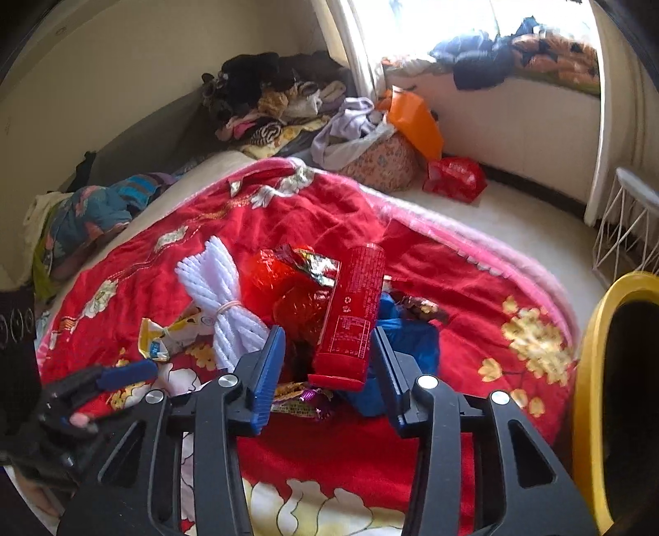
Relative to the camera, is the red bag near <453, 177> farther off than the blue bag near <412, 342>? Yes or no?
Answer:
yes
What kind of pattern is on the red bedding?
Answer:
It has a pattern of large flowers in white and gold tones.
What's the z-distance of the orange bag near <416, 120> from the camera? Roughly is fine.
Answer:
Roughly 111 cm.
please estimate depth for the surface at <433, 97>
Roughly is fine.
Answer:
That's 115 cm.
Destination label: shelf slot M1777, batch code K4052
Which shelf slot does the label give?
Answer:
The label gives shelf slot M1777.
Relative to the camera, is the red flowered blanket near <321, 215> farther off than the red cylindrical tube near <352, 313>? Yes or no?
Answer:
yes
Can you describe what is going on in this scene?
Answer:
A gripper with dark jaws is held over a bed where a small pile of items sits, including a red tube, a bundle of pale cord and some wrappers. Heaps of clothes and bags are at the far side of the bed, near a bright window. A container with a yellow rim stands on the right.
